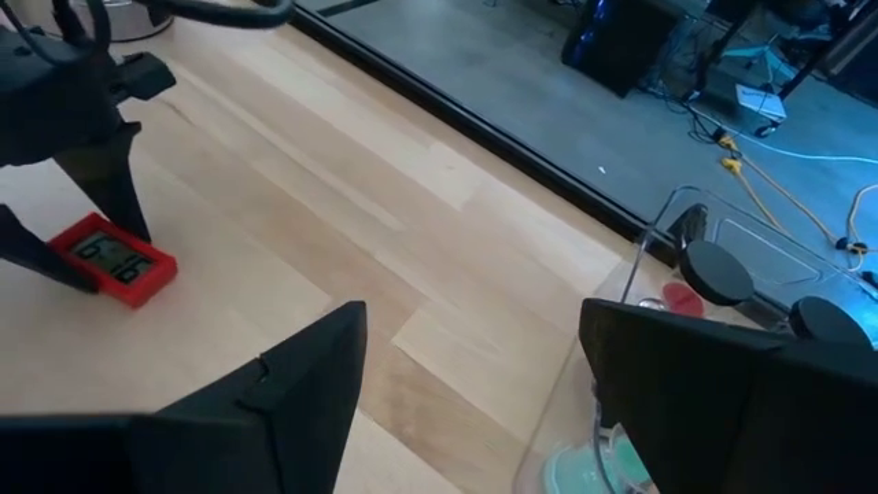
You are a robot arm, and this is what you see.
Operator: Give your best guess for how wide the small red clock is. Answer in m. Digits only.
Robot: 0.036
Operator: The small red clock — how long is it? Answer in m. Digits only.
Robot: 0.067
